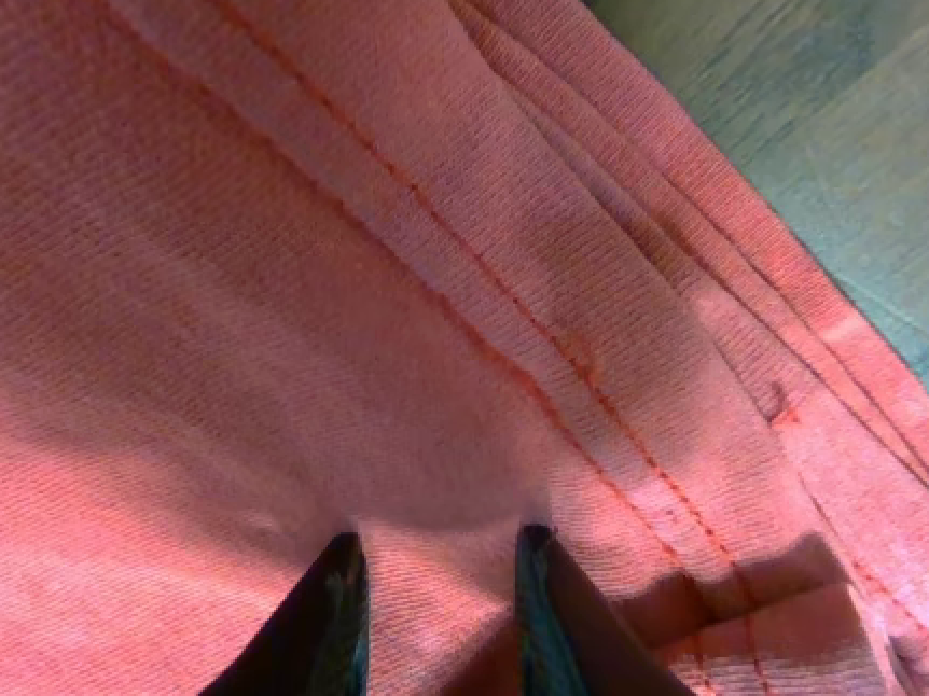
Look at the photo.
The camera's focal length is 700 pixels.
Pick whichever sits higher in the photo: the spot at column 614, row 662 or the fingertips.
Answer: The fingertips.
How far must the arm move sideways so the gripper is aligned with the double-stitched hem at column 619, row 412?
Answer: 2.1 cm to the right.
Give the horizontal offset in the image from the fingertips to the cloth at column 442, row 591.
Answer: 0.1 cm to the right.
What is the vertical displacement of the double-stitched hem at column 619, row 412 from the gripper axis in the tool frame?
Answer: 3.0 cm up.
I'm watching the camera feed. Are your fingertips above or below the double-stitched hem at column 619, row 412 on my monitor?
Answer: Below.
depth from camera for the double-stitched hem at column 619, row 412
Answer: 7.8 cm.
